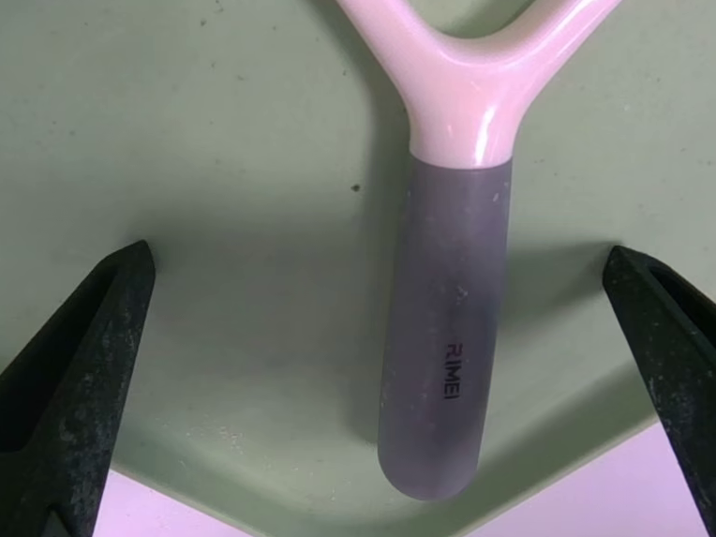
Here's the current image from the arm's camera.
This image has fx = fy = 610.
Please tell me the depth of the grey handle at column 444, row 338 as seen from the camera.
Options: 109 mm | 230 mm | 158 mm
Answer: 109 mm
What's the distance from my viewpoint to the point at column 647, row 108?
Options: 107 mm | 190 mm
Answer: 107 mm
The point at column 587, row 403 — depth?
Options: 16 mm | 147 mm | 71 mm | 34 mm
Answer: 147 mm
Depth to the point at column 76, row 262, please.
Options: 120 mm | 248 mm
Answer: 120 mm
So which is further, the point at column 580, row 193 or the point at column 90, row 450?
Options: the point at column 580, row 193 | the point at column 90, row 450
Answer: the point at column 580, row 193
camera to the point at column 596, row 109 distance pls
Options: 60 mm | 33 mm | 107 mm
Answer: 107 mm
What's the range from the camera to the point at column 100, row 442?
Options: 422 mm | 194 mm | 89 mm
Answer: 89 mm
